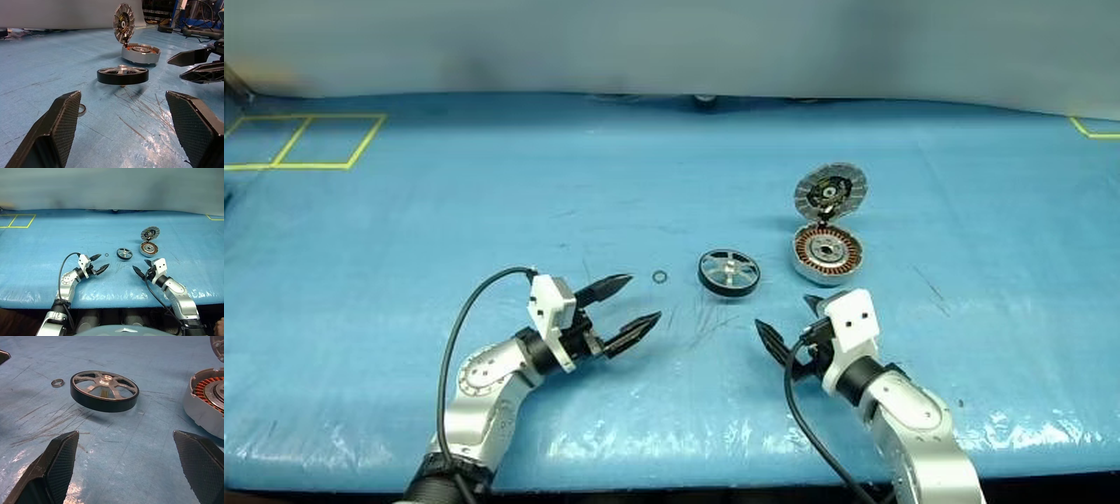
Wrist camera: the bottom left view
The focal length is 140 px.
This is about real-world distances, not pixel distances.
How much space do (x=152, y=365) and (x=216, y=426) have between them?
0.521 feet

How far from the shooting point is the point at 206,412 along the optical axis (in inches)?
5.24

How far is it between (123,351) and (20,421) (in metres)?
0.24

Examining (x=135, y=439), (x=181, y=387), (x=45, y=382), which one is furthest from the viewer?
(x=45, y=382)

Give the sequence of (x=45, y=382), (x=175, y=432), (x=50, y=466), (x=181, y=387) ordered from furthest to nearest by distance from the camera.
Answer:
(x=45, y=382) → (x=181, y=387) → (x=175, y=432) → (x=50, y=466)

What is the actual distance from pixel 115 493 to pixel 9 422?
0.16m

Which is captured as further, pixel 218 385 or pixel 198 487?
pixel 218 385

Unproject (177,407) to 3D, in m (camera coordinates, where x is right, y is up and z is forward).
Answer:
(0.085, 0.016, 0.174)

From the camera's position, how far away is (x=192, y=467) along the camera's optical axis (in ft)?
0.26

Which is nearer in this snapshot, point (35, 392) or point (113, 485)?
point (113, 485)

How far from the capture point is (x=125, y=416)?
168 millimetres

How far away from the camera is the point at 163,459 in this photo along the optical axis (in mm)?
127

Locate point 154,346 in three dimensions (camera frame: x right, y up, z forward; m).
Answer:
(0.100, 0.165, 0.308)

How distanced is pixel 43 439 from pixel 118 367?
0.585 ft

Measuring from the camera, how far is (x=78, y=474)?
12.2 cm

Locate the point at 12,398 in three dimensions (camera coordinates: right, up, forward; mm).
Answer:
(-146, 32, 207)

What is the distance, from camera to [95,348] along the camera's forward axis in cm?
31.9

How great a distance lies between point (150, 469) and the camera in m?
0.12

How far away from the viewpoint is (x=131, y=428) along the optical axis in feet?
0.51

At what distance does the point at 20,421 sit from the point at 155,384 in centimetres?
19.3

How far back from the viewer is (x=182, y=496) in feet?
0.35

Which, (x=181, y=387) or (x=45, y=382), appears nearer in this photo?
(x=181, y=387)

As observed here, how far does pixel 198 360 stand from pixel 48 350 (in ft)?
1.08
